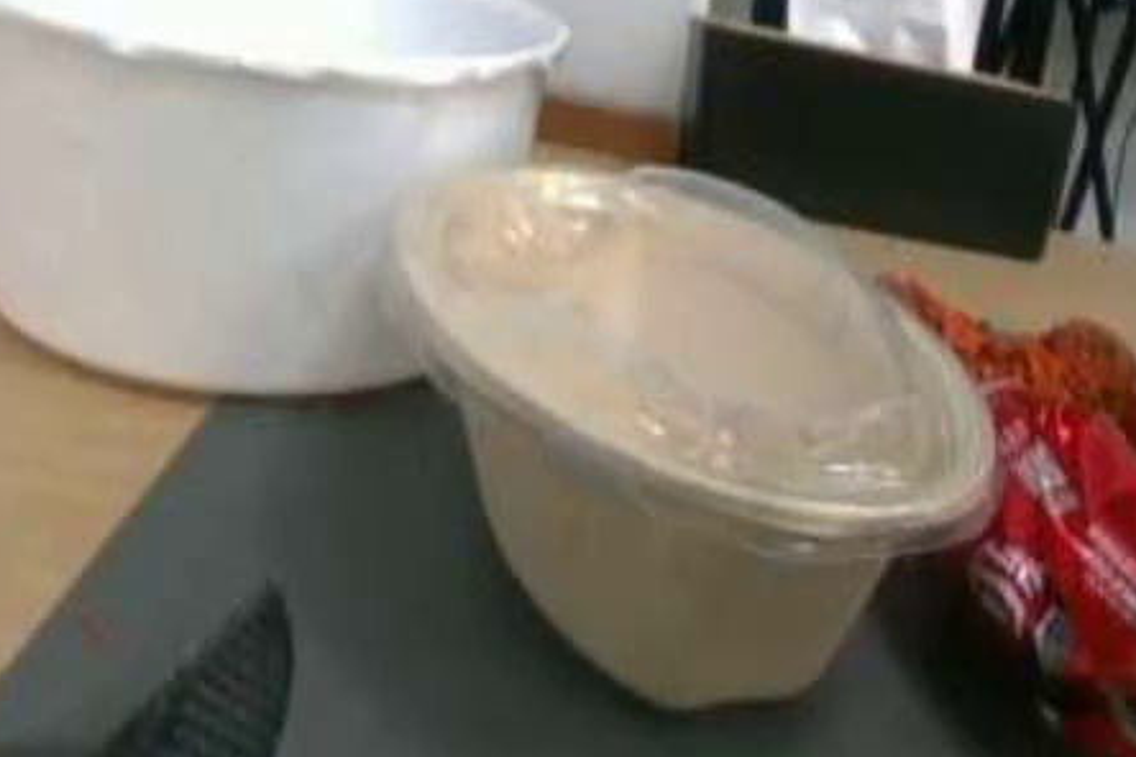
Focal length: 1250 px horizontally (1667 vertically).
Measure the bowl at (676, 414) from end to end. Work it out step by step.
Actual size ≈ 17.0 cm
Opposite edges: (448, 178), (866, 610)
Apparent size = √((866 - 448)² + (610 - 178)²) = 601 px
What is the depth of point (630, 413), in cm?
26.7
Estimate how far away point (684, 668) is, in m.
0.299
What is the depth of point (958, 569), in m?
0.347
